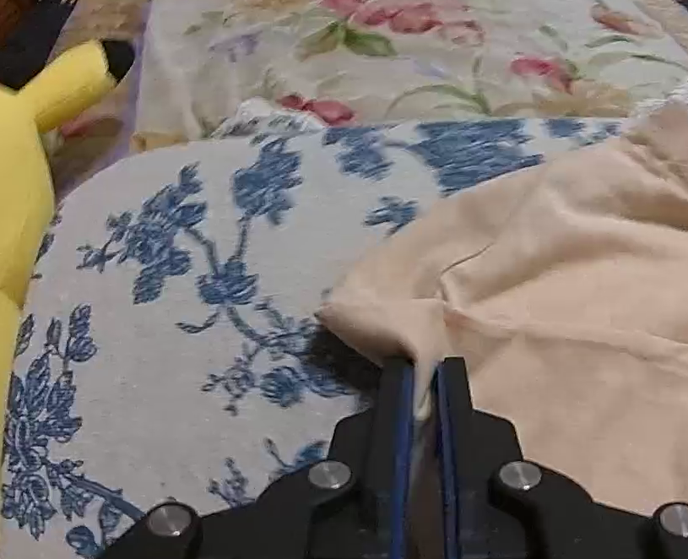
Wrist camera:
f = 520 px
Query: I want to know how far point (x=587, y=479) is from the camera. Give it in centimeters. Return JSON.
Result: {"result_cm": 11.0}
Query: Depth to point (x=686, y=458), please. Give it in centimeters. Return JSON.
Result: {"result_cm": 11.1}
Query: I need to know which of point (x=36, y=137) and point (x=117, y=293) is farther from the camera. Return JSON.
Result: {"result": "point (x=36, y=137)"}
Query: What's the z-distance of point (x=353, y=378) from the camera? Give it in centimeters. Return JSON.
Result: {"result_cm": 13.8}
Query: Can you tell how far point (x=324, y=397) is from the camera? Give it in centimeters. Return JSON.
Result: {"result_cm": 13.5}
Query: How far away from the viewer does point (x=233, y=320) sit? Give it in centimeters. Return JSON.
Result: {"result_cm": 14.8}
